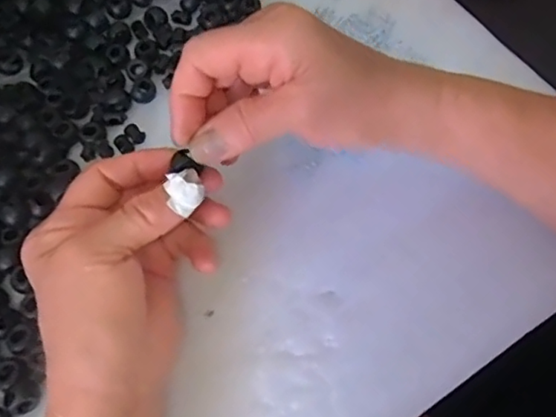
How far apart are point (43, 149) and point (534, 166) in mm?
294

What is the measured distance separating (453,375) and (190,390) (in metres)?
0.14

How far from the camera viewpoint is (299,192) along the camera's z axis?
353 millimetres

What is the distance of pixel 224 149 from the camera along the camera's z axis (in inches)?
11.23

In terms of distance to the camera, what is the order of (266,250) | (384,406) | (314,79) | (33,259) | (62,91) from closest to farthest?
1. (314,79)
2. (33,259)
3. (384,406)
4. (266,250)
5. (62,91)

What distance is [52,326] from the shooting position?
269 mm

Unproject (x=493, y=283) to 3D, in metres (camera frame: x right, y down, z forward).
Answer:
(0.121, 0.042, 0.331)

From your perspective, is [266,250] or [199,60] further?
[266,250]

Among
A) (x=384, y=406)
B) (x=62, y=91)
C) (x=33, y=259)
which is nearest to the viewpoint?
(x=33, y=259)

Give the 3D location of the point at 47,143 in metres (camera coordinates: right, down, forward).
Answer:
(-0.150, -0.043, 0.383)

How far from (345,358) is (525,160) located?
14.0 centimetres

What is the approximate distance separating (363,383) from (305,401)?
32 mm

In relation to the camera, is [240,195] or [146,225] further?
[240,195]

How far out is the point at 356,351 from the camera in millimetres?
323

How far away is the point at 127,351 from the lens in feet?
0.87

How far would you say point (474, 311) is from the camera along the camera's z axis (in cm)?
32.9

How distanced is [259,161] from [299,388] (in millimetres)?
130

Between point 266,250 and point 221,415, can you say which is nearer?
point 221,415

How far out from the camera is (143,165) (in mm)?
303

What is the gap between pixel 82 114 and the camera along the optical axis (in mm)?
392

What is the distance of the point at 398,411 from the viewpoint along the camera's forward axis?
31.1 centimetres

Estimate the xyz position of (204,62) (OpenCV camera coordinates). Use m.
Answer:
(-0.034, -0.068, 0.267)

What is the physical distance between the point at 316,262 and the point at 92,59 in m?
0.21
